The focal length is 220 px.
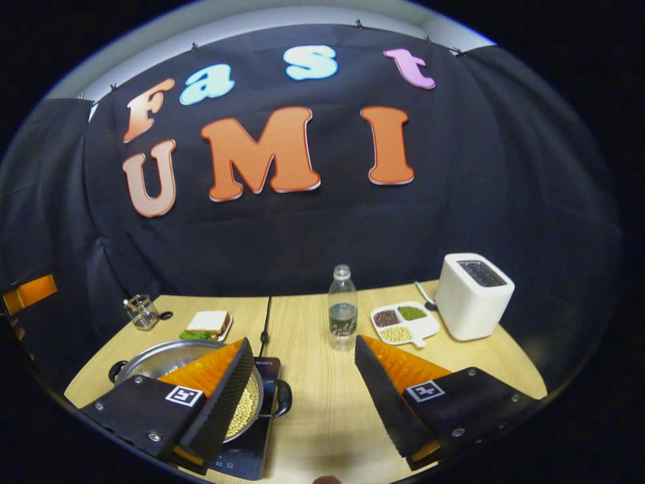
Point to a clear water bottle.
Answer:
[342,308]

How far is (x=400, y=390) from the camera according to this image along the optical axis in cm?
7.1

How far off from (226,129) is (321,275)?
2.075 feet

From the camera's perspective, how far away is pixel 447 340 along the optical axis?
0.385 meters

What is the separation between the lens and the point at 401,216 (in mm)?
683

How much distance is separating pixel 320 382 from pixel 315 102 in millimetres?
828

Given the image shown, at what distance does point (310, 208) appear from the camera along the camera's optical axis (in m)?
0.647

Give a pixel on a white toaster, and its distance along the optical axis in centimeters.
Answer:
(475, 295), 33.5 centimeters

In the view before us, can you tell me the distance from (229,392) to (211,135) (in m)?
0.726

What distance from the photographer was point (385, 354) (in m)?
0.111

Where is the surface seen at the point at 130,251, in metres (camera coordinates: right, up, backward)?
(-0.797, -0.040, -0.627)

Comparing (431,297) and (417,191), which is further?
(417,191)

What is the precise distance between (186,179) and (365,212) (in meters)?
0.597

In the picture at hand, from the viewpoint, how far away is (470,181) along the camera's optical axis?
656 millimetres

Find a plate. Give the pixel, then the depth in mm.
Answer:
(228, 330), 494 mm

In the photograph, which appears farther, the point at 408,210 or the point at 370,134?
the point at 408,210

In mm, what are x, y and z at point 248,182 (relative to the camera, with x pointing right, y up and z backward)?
(-217, 205, -596)

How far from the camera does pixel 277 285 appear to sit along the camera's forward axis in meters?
0.712

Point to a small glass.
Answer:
(140, 312)

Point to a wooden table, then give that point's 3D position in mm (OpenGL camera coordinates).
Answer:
(325, 404), at (16, -320, -273)

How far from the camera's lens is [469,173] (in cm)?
64.7
